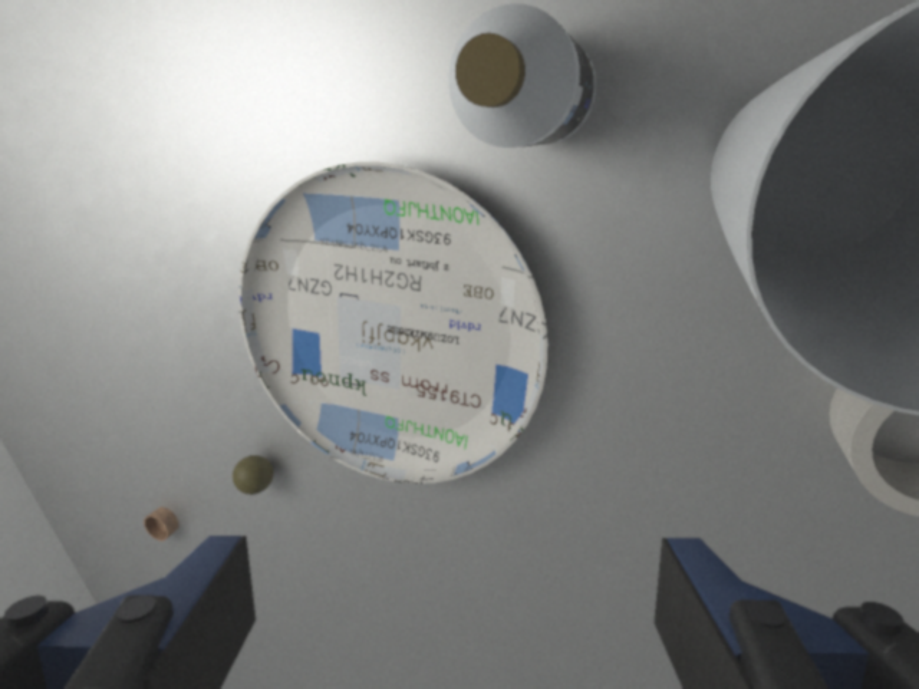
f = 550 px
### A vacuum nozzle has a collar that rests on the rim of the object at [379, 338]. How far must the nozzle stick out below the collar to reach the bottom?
1 inch

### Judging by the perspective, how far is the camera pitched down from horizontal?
62°

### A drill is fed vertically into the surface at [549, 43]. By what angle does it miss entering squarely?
54°

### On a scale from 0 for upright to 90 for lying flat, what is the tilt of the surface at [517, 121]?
36°

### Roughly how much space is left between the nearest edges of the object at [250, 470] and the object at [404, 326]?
3 inches

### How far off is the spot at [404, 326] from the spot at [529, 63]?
10 inches

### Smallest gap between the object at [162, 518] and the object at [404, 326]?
11 inches

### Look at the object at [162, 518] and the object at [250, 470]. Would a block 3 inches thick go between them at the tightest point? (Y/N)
Y

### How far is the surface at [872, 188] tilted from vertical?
90°

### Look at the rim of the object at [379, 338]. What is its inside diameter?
11 inches

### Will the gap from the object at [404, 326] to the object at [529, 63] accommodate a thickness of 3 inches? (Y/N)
N

